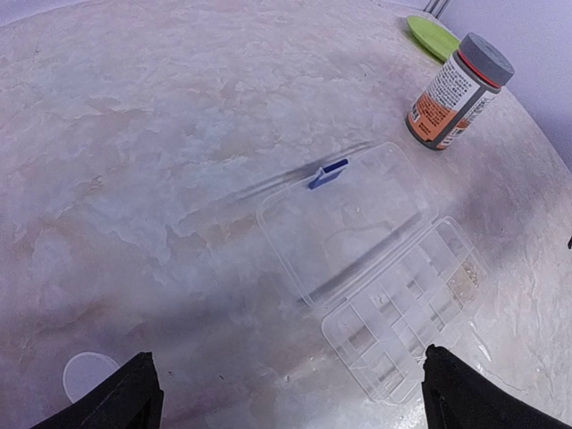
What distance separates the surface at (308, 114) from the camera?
0.243 m
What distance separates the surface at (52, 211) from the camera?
0.148 m
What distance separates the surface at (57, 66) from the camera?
0.197 m
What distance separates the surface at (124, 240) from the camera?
0.155 m
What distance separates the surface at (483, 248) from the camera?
0.235 m
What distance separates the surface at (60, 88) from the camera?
0.187 m
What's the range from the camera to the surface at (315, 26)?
0.332 m
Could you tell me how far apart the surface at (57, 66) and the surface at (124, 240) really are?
0.180 m
